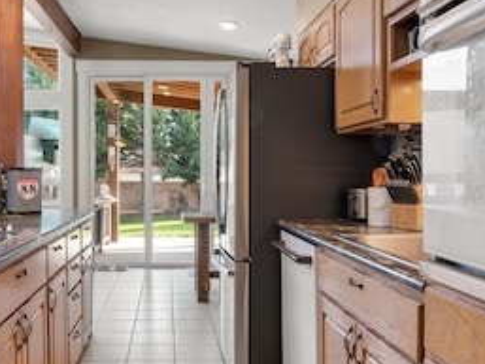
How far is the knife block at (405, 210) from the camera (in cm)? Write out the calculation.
Edges: (410, 186), (410, 231)
True size: about 20.0 cm
Apparent size = 231 - 186 = 45 px
Focal length: about 530 px
Distance = focal length * true size / apparent size = 530 * 20.0 / 45 = 235.6 cm
